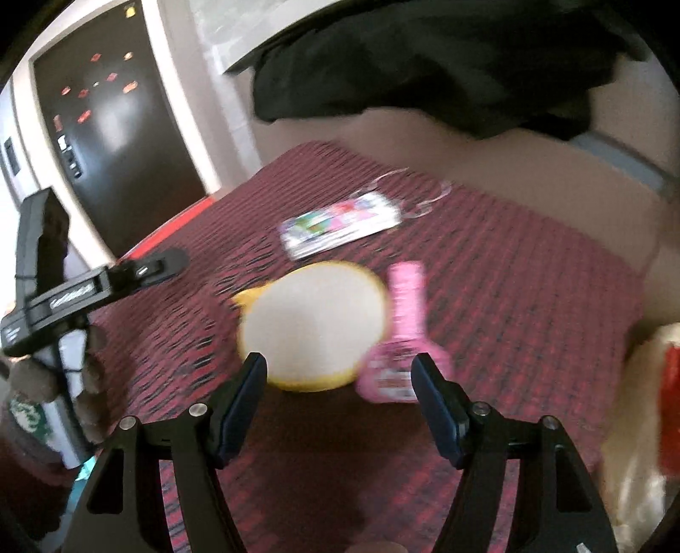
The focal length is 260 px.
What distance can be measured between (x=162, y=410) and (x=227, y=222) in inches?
10.97

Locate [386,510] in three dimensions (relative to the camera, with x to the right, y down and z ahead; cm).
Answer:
(2.6, 11.7, 9.9)

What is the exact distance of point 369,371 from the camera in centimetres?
14.1

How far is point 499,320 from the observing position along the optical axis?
0.529 feet

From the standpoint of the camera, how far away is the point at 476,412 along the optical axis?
0.069 m

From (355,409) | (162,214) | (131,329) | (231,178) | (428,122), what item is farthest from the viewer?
(162,214)

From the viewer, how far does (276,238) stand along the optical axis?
0.289 m

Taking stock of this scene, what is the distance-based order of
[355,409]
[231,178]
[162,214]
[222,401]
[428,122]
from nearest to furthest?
1. [222,401]
2. [355,409]
3. [428,122]
4. [231,178]
5. [162,214]

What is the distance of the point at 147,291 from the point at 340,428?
1.024 ft

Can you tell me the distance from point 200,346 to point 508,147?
374 millimetres

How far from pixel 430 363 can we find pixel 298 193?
1.088 feet

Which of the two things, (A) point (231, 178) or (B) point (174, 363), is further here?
(A) point (231, 178)

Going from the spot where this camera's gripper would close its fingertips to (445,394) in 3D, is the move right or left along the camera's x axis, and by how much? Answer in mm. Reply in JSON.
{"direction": "right", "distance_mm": 36}

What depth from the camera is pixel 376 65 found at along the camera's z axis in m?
0.233

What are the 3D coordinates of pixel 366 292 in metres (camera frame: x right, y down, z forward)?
(0.020, 0.003, 0.184)

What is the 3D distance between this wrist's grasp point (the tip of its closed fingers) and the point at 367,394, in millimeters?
25

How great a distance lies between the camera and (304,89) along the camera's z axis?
0.355 m

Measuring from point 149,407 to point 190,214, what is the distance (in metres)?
2.009

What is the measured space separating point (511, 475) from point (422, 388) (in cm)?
8.8

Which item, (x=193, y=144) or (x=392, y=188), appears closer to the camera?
(x=392, y=188)

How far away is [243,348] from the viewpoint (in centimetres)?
16.9

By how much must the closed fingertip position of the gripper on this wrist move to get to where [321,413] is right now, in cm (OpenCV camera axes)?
(-1.1, 4.0, 1.8)

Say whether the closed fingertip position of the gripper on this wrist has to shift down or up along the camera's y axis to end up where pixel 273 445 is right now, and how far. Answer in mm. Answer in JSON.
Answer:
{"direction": "down", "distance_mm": 60}

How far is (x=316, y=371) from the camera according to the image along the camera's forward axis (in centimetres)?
15.0

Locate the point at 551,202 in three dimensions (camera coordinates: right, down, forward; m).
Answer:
(0.240, -0.096, 0.208)

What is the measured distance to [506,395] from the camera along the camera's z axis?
125 millimetres

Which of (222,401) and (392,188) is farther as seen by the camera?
(392,188)
